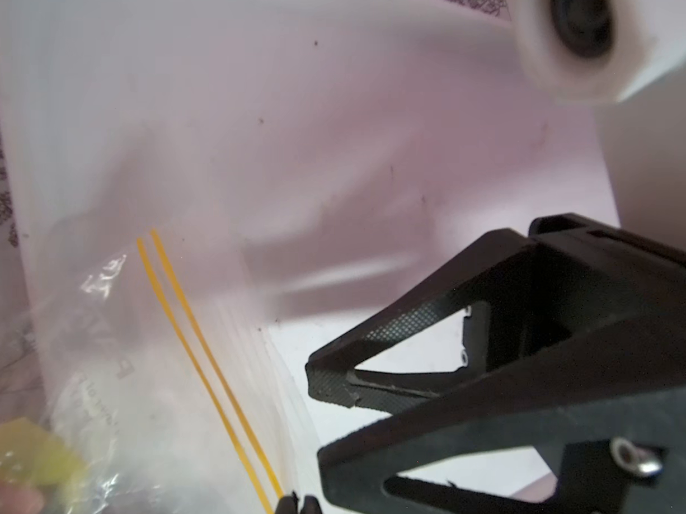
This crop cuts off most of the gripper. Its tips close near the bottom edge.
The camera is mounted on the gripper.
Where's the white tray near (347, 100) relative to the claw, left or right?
right

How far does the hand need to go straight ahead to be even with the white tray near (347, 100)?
0.098 m

